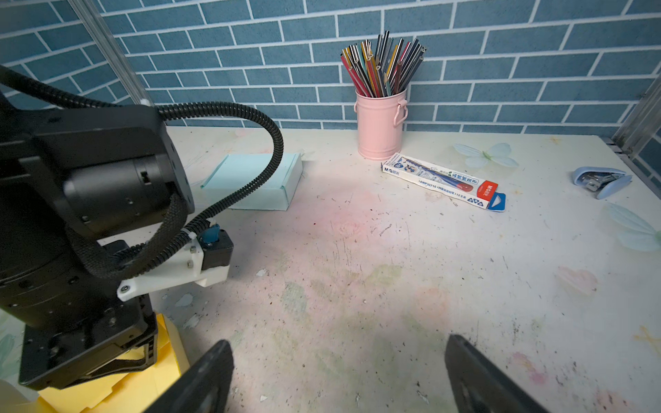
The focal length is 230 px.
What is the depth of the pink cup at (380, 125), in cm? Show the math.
True size ~ 8.3 cm
Endpoints: (357, 127), (401, 124)
Apparent size = sqrt((401 - 357)**2 + (127 - 124)**2) = 44 px
Depth = focal length * true size / apparent size = 230 * 8.3 / 44 = 43.4 cm
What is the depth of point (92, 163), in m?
0.132
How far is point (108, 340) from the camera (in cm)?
16.6
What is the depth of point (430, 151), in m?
0.481
